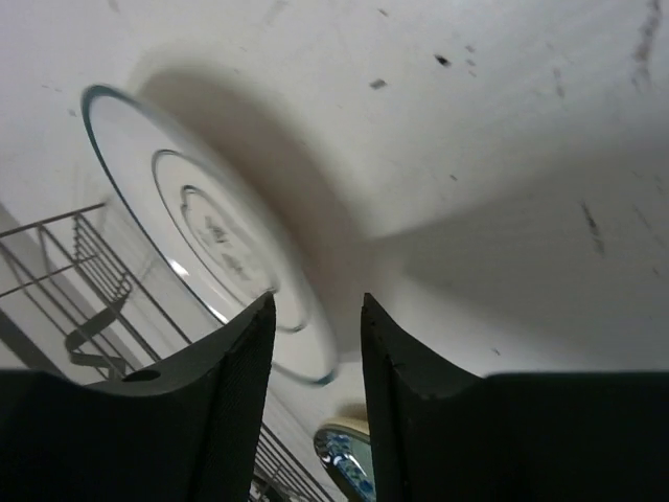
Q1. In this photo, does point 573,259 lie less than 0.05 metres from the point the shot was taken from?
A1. no

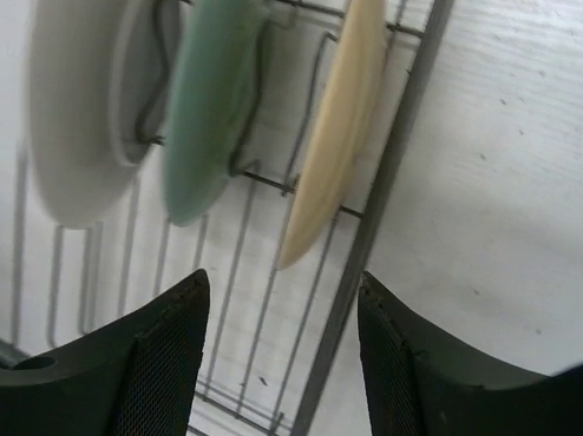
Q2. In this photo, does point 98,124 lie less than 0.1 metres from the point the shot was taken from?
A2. no

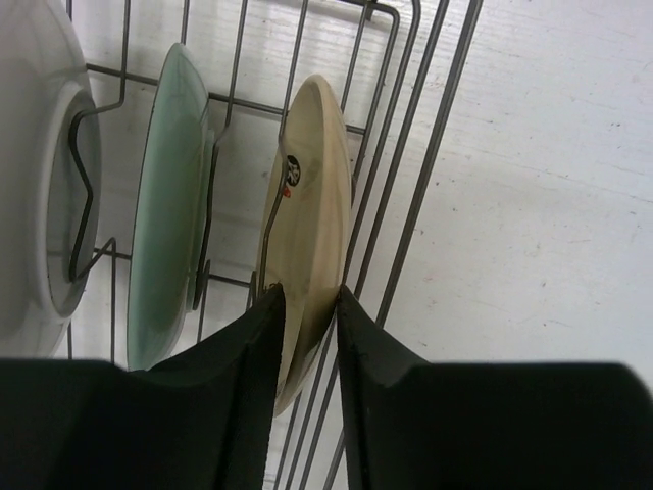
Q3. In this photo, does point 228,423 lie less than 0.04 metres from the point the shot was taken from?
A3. no

